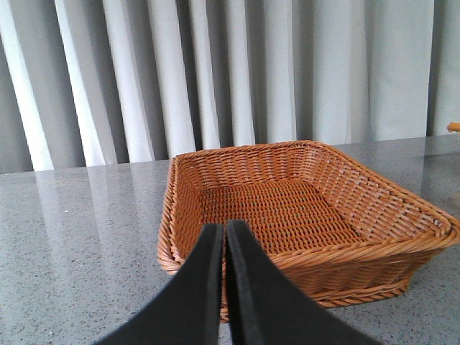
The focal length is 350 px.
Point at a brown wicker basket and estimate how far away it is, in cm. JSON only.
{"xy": [345, 263], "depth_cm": 25.1}
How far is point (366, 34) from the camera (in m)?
0.731
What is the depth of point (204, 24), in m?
0.698
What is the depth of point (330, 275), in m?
0.272
